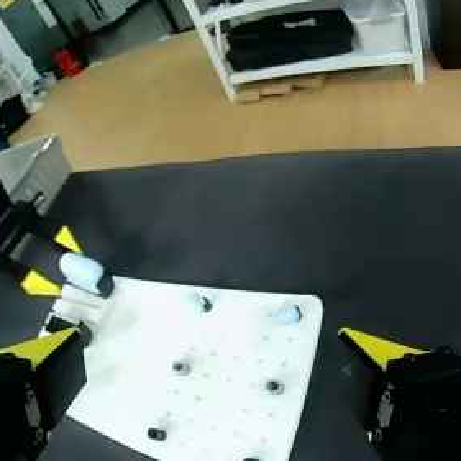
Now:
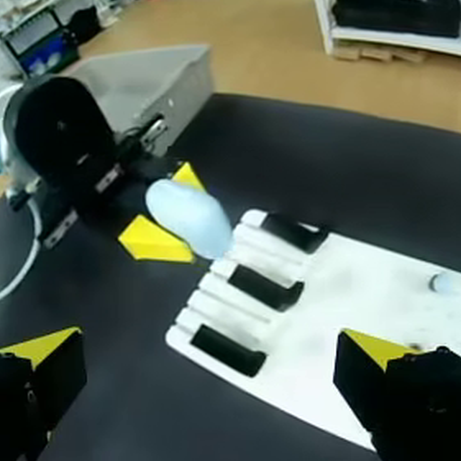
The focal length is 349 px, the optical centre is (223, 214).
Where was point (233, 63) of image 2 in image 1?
[145, 130]
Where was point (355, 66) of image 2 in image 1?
[258, 106]
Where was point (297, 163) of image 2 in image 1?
[116, 222]
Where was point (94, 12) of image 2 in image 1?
[19, 100]
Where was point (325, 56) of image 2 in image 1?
[229, 103]
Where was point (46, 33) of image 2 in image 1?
out of view
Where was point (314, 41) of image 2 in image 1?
[217, 91]
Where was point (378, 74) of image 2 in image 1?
[280, 109]
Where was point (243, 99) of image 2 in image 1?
[89, 174]
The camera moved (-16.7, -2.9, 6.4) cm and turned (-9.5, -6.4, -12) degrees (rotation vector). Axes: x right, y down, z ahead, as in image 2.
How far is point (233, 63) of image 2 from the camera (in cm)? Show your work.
Match in image 1: (145, 130)
Lens distortion: too large to triangulate
Depth: about 208.1 cm
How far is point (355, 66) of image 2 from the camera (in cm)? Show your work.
Match in image 1: (258, 106)
Lens distortion: too large to triangulate
Depth: about 169.5 cm
